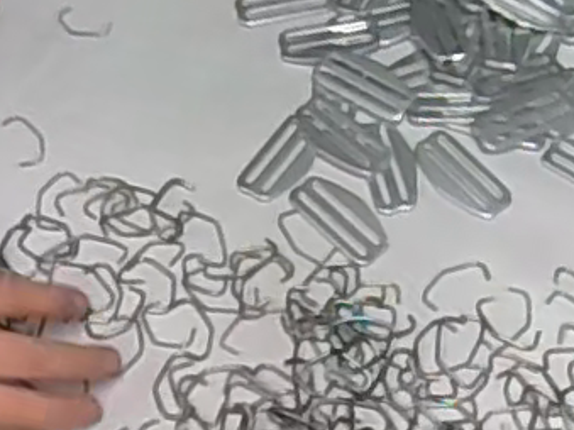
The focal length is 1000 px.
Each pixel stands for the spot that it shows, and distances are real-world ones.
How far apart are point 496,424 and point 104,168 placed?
248 mm

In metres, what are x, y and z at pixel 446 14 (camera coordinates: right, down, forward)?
(0.097, -0.121, 0.601)

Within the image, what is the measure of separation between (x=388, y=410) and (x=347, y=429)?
0.87 inches

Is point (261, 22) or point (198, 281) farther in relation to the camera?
point (261, 22)

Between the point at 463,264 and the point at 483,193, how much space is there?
4.7 centimetres

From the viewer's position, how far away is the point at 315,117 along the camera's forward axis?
563mm

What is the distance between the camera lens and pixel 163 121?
0.568m

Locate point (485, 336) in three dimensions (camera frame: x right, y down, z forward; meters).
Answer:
(0.099, 0.061, 0.494)

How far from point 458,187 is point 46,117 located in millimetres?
233

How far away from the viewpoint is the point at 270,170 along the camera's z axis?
54.6 cm

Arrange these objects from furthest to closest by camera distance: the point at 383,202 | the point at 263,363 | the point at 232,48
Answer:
the point at 232,48 > the point at 383,202 > the point at 263,363

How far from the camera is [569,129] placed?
56.0 centimetres

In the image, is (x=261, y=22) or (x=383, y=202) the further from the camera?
(x=261, y=22)

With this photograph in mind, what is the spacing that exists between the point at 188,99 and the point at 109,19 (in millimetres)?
82

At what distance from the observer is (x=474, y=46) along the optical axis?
0.588m

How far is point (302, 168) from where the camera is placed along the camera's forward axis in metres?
0.546

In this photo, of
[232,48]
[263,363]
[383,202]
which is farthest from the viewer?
[232,48]

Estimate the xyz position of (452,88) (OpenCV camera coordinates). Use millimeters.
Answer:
(96, -73, 573)

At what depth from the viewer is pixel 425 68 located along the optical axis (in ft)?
1.906

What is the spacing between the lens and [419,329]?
19.50 inches

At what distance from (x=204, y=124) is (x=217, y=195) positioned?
50 millimetres

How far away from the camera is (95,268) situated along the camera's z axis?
51.7 centimetres
